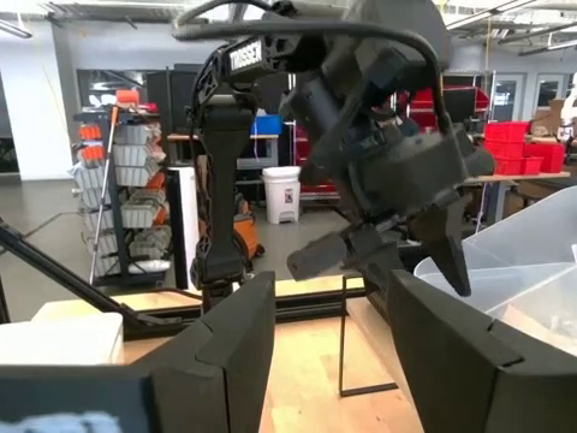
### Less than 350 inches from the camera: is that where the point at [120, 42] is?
Yes

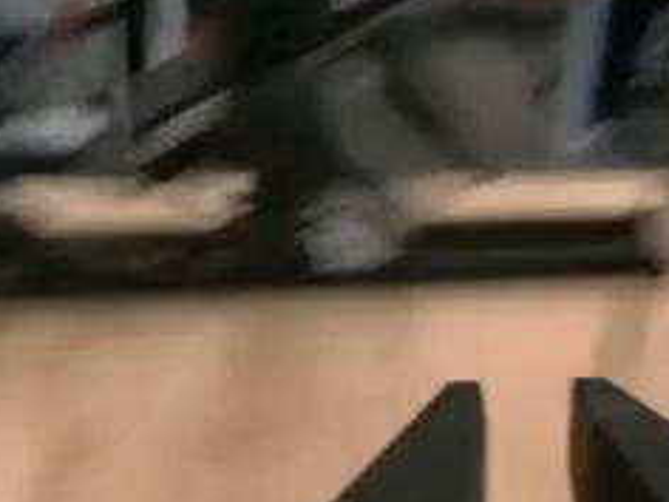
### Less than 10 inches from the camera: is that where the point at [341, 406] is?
No

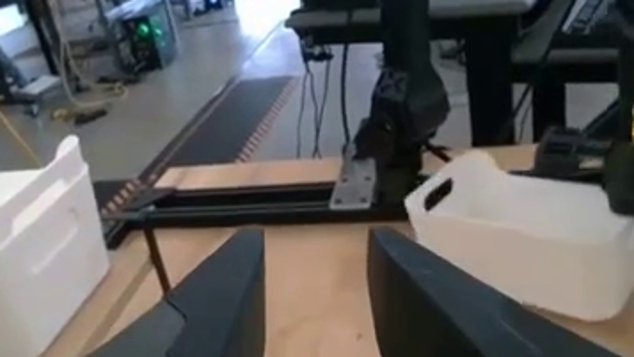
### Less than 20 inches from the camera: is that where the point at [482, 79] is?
No

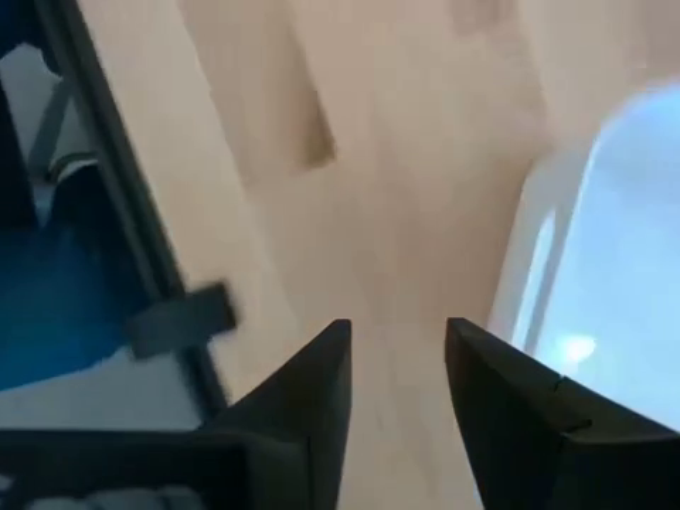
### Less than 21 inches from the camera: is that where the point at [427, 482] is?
Yes

